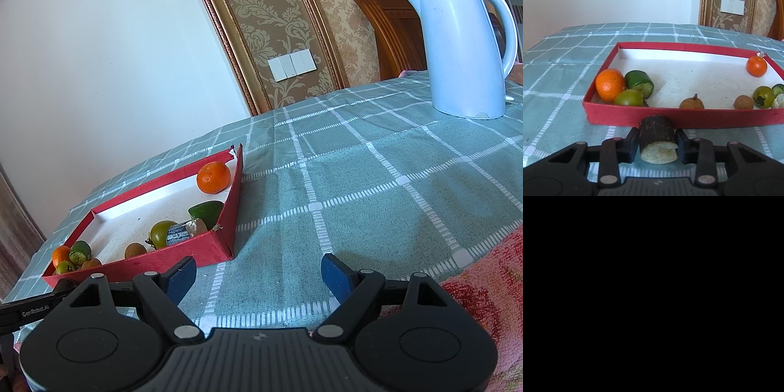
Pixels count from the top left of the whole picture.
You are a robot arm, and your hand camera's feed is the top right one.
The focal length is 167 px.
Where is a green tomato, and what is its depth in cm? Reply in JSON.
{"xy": [628, 98], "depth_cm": 17.4}
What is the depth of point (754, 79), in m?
0.284
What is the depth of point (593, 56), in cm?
34.0
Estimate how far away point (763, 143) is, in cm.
16.2
